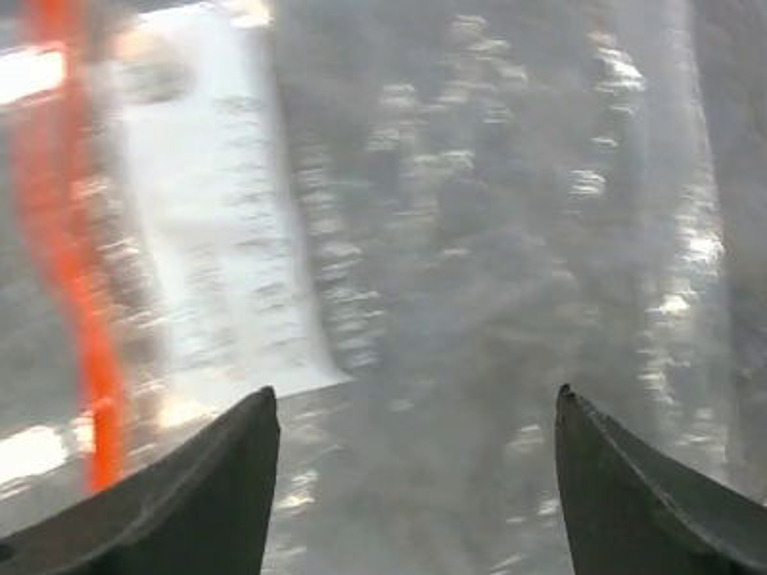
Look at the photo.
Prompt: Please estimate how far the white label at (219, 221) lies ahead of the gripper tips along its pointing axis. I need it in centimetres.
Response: 12.8 centimetres

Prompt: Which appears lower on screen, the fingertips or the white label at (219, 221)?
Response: the fingertips

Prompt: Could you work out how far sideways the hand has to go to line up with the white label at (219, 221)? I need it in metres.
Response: 0.075 metres left

